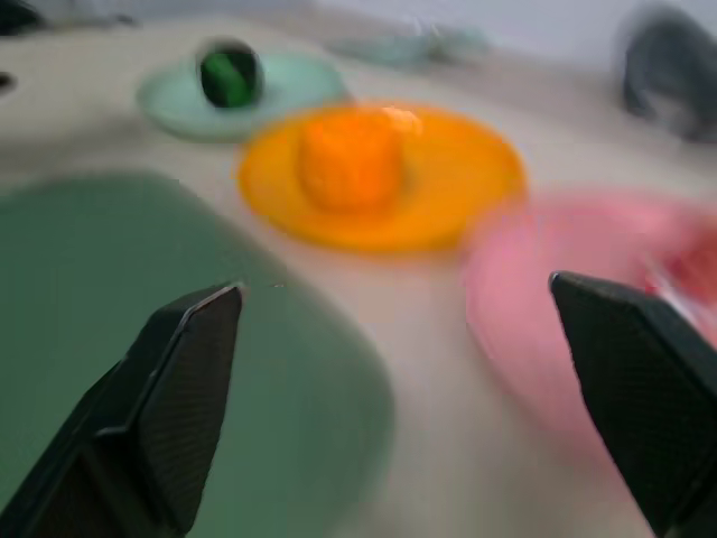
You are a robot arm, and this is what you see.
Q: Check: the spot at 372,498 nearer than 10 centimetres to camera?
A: no
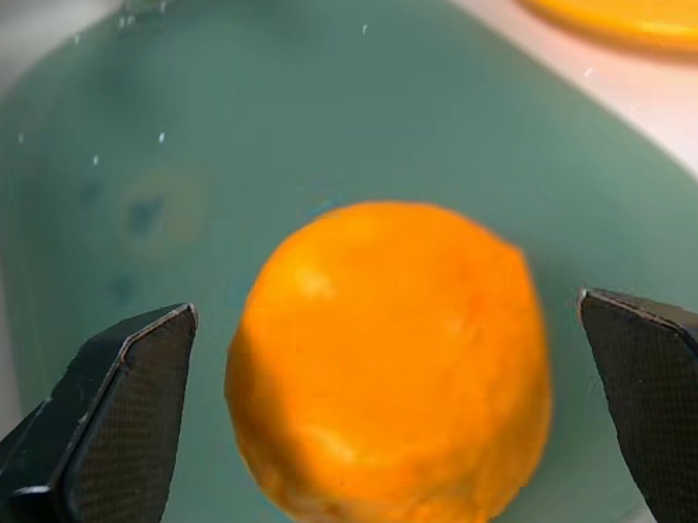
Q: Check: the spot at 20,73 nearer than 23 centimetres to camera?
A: no
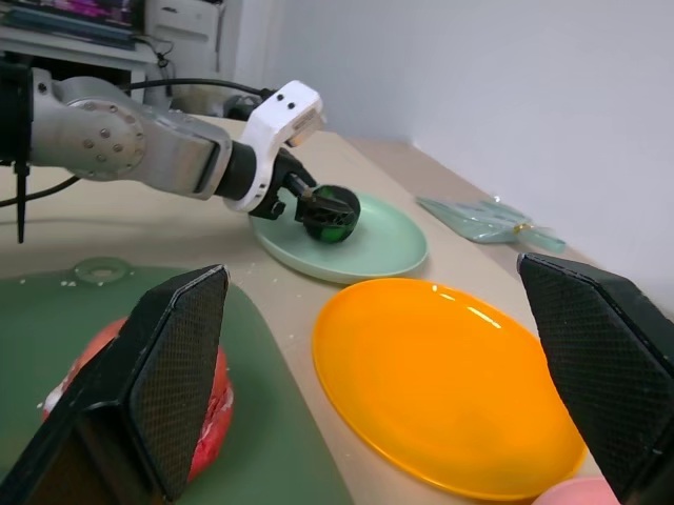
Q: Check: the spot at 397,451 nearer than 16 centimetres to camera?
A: no
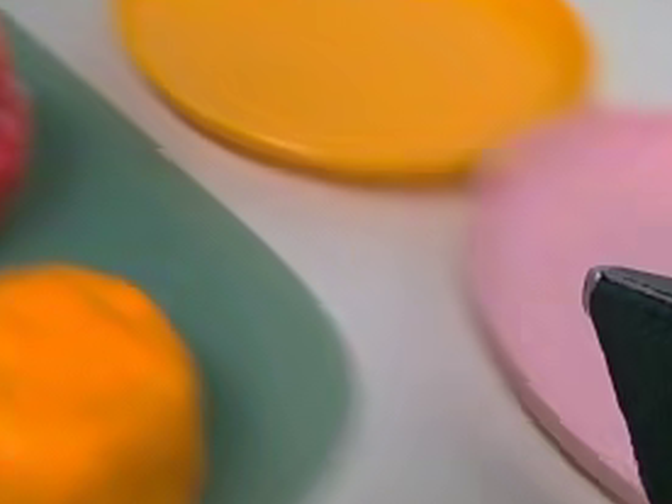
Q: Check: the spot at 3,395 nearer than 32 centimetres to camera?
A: yes
